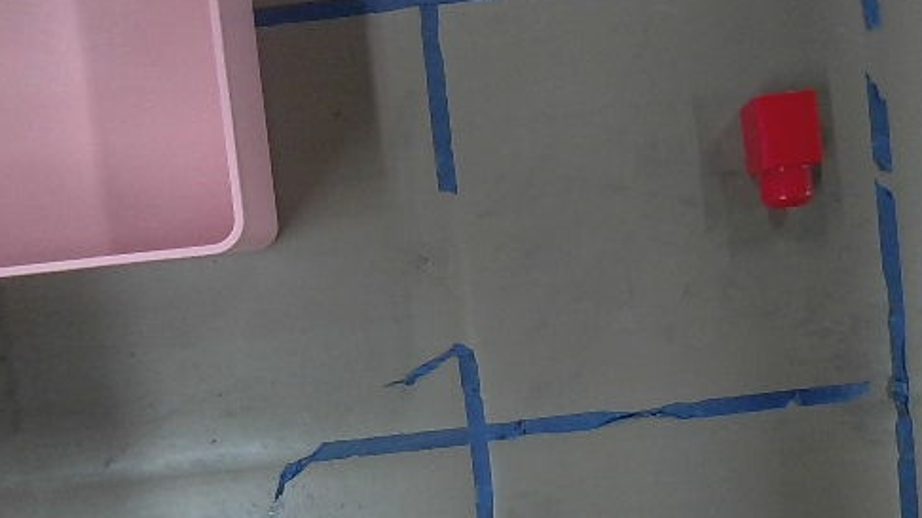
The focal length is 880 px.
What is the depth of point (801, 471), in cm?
49.7
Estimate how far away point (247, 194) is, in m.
0.399
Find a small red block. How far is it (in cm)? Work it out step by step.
Position in the image: (784, 152)
Opposite edges: (777, 93), (790, 206)
Apparent size = √((790 - 777)² + (206 - 93)²) = 114 px
True size ≈ 5.7 cm
Depth = focal length · true size / apparent size = 880 · 5.7 / 114 = 44.0 cm
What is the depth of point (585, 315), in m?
0.488
